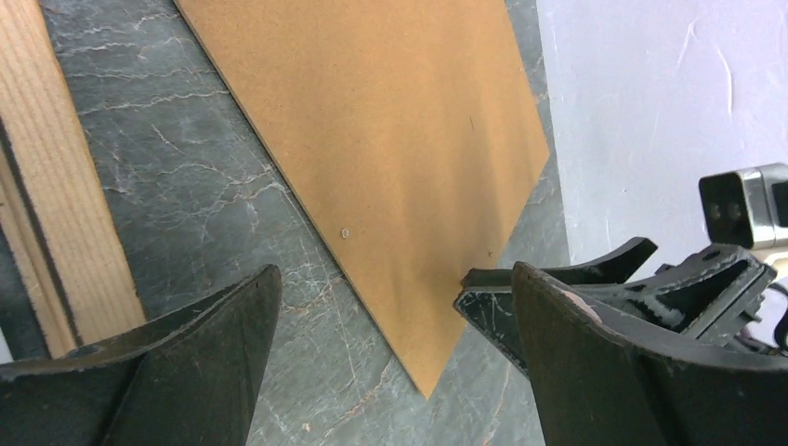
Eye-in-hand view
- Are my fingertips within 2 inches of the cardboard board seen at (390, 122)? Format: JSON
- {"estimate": false}
